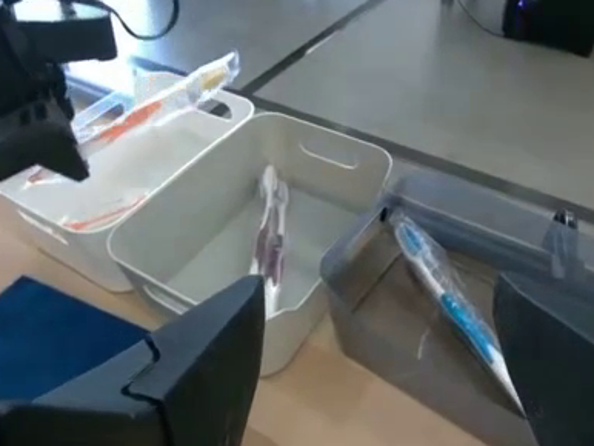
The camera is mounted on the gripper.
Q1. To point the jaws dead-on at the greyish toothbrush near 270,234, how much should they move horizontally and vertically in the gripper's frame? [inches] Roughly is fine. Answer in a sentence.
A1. To line the gripper up with the greyish toothbrush near 270,234 in its own frame, it should move 3 inches to the left and 4 inches down.

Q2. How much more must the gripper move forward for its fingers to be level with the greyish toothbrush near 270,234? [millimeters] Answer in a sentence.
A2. The axial distance from the jaws to the greyish toothbrush near 270,234 is 293 millimeters.

